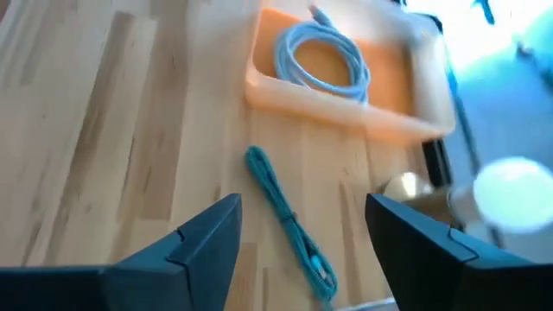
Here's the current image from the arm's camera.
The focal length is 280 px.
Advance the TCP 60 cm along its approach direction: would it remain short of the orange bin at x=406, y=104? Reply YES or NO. NO
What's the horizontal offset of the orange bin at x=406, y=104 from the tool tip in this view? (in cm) Right: 17.5 cm
